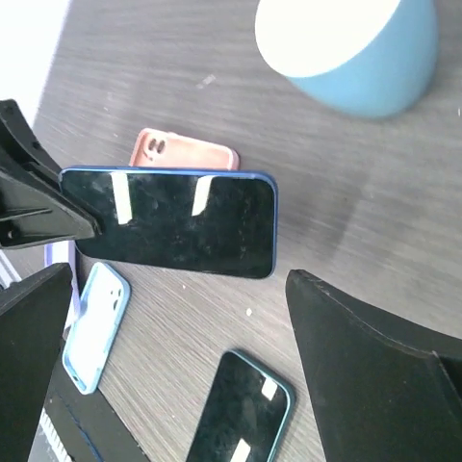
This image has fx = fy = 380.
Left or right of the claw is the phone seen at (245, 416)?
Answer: right
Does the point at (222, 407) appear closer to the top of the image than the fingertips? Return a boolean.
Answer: false
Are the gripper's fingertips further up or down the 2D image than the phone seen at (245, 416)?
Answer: up
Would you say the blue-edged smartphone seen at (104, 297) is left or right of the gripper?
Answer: left
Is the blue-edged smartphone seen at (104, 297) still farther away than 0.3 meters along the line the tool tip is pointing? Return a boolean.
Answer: false
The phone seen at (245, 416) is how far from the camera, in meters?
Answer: 0.294 meters
